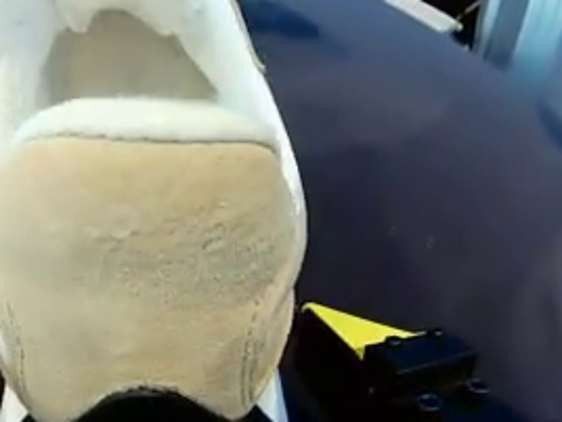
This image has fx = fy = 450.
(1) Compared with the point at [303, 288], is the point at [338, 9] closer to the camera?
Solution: No
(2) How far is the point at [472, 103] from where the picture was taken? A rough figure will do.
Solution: Approx. 34 cm
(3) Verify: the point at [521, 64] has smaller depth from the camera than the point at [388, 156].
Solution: No
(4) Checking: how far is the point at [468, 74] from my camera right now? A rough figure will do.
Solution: Approx. 39 cm
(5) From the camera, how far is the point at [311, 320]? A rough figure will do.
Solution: Approx. 11 cm
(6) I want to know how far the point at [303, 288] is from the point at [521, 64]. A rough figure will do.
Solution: Approx. 65 cm
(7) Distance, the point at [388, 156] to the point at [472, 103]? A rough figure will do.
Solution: Approx. 13 cm
